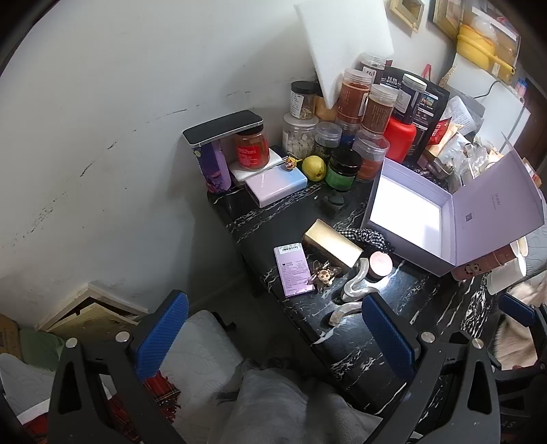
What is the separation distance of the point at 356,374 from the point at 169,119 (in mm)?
536

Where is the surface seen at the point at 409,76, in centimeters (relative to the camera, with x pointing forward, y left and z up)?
(27.6, -28.6, 32.4)

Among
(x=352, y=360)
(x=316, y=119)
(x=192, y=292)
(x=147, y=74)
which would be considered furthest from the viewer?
(x=192, y=292)

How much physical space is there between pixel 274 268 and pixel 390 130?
1.335ft

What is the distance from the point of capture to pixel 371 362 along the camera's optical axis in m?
0.274

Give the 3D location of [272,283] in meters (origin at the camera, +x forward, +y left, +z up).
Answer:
(0.353, 0.000, -0.091)

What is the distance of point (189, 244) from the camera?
582 millimetres

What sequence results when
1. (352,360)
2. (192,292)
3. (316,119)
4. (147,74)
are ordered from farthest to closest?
(192,292) → (316,119) → (352,360) → (147,74)

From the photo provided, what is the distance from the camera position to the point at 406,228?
1.333 feet

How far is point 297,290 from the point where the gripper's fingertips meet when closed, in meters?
0.210

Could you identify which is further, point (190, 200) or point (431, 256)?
point (190, 200)

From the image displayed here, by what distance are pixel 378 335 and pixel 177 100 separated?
1.300 ft

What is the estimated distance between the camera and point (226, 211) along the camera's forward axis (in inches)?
16.80

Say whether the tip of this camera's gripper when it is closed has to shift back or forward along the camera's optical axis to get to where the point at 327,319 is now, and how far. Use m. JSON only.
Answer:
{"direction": "forward", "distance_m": 0.187}

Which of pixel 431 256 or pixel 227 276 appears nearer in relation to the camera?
pixel 431 256

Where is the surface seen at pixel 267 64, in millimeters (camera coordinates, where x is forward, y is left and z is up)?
(314, 9, 325)

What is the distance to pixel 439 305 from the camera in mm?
314

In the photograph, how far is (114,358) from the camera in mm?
49

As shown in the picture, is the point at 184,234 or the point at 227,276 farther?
the point at 227,276

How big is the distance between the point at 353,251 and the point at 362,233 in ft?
0.149

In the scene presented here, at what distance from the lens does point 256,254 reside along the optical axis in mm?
380

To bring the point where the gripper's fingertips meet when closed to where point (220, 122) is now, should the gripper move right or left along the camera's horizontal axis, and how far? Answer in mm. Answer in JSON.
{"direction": "left", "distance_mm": 96}

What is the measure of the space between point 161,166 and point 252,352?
87.9 centimetres

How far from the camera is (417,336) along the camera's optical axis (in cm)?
6.4

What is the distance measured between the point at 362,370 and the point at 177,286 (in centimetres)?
65.6

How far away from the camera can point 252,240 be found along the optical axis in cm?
39.4

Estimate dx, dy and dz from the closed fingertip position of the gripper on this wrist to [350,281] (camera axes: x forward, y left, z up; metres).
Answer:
(0.187, -0.127, -0.047)
